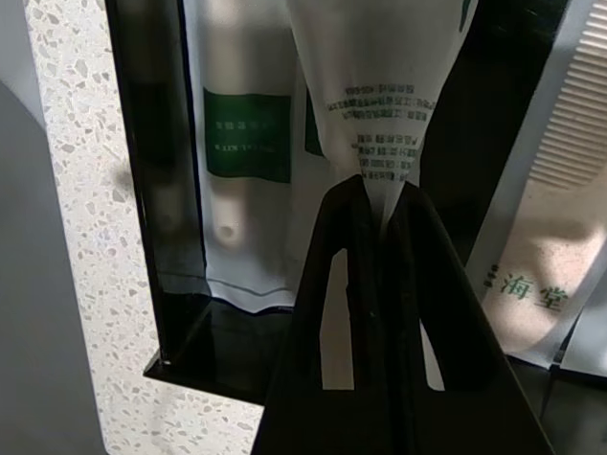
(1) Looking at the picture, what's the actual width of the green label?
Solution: approximately 2.7 cm
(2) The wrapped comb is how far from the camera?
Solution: approximately 16.2 cm
